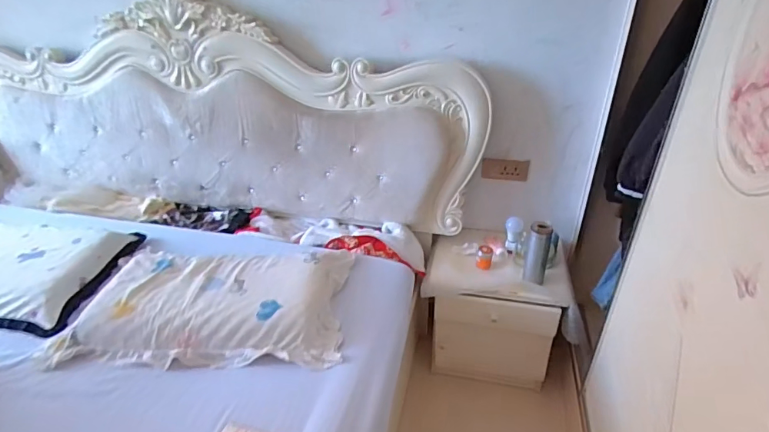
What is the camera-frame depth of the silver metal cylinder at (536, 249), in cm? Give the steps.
Opposite edges: (543, 221), (530, 282)
Physical size across the view ~ 19.3 cm
Size in pixels = sqrt((543 - 530)**2 + (282 - 221)**2) = 62 px
Focal length ~ 450 px
Distance from the camera = focal length * physical size / size in pixels = 450 * 19.3 / 62 = 140.1 cm
